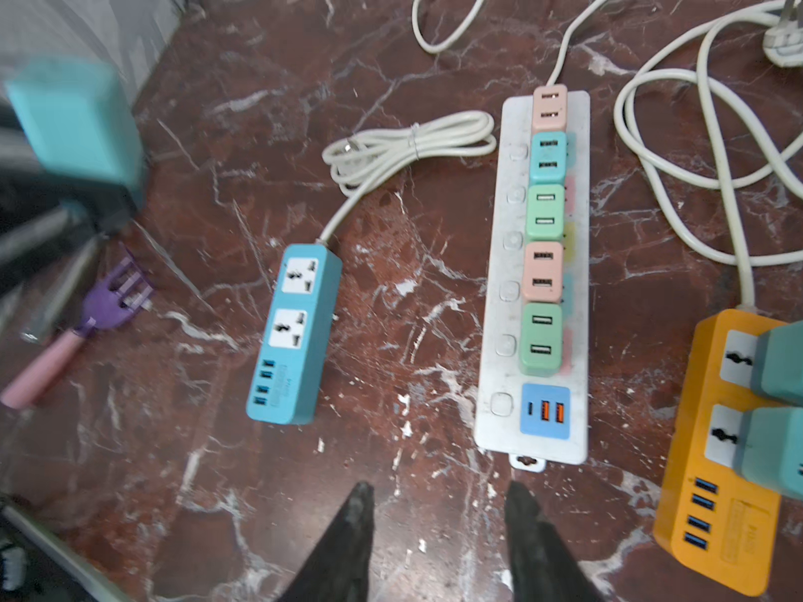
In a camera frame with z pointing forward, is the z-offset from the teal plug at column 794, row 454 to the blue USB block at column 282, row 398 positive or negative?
positive
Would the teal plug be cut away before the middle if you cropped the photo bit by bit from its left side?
no
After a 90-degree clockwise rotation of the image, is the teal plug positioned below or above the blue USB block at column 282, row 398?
below
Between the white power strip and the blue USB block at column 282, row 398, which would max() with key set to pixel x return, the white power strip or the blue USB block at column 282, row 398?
the white power strip
